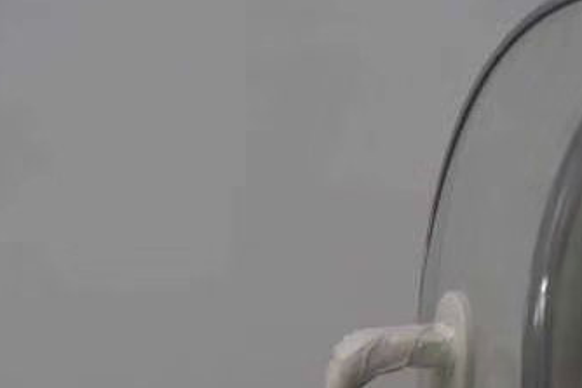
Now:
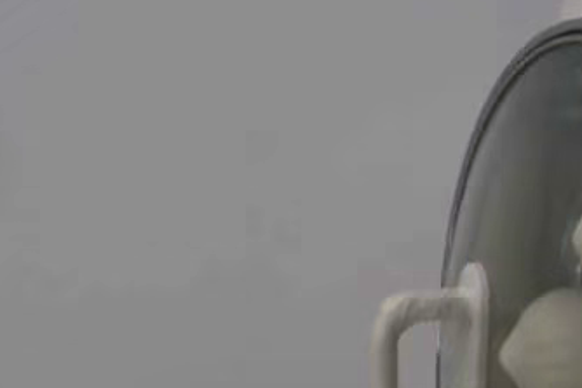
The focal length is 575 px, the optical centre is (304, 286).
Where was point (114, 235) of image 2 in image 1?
[159, 212]
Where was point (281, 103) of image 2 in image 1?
[339, 81]
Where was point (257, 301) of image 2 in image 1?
[306, 287]
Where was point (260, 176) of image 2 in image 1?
[314, 156]
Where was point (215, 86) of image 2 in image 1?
[271, 60]
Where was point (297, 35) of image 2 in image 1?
[357, 12]
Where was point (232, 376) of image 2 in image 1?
[277, 365]
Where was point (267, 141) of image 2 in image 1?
[323, 121]
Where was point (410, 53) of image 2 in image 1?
[473, 35]
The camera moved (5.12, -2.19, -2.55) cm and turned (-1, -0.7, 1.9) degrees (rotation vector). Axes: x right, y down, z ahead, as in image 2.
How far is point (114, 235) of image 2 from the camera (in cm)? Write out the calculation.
Same point in image 1: (159, 212)
Lens distortion: small
Without the rotation = (159, 212) rotated by (1, 0.7, -1.9) degrees = (164, 207)
Shift in x = 164 − 114 = 50 px
Pixels from centre = 164 − 304 = -140 px
Depth = (focal length × move right − pixels from centre × move ahead) / shift = (575 × 5.12 − (-140) × (-2.55)) / 50 = (2944 − 357) / 50 = 2587 / 50 = 51.7 cm
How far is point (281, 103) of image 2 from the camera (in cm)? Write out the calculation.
Same point in image 1: (339, 81)
Lens distortion: small
Without the rotation = (339, 81) rotated by (1, 0.7, -1.9) degrees = (339, 68)
Shift in x = 339 − 281 = 58 px
Pixels from centre = 339 − 304 = 35 px
Depth = (focal length × move right − pixels from centre × move ahead) / shift = (575 × 5.12 − 35 × (-2.55)) / 58 = (2944 − (-89.25)) / 58 = 3033.25 / 58 = 52.3 cm
